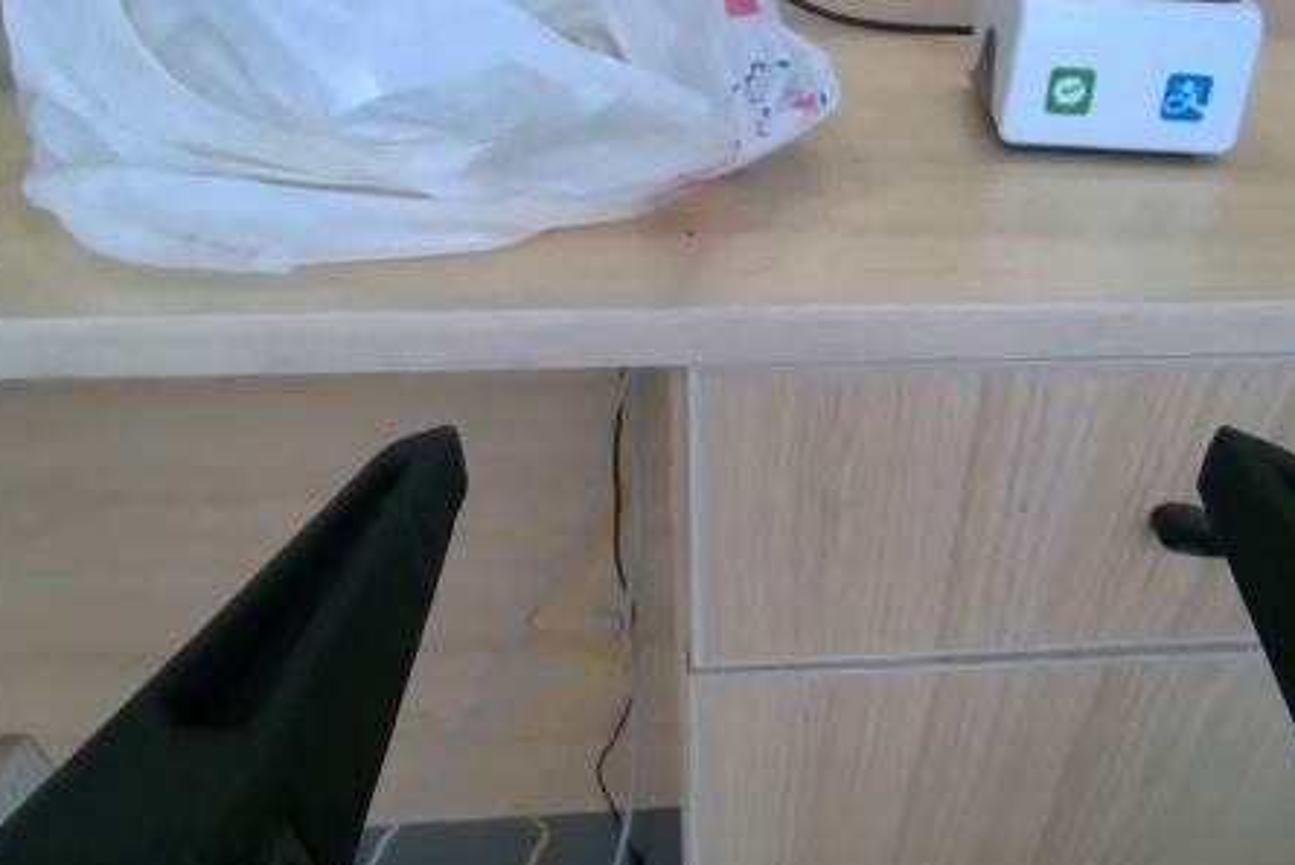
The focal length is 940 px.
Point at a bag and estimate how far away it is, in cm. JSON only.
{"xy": [301, 109], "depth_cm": 29.4}
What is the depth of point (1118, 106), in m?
0.386
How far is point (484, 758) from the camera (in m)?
1.117
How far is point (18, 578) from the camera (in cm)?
92.1
